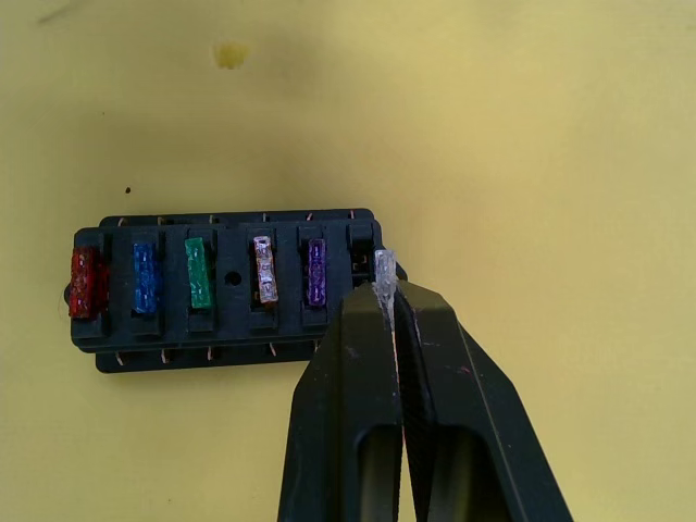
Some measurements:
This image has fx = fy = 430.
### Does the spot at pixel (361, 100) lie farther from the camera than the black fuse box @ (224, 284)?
yes

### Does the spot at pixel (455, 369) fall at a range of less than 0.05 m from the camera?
no

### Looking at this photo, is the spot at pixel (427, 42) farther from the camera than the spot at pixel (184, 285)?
yes

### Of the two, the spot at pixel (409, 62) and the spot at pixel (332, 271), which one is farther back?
spot at pixel (409, 62)

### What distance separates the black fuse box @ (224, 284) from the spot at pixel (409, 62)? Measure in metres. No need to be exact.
0.11

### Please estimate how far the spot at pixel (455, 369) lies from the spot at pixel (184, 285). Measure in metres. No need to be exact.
0.08

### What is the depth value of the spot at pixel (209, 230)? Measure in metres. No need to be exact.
0.12

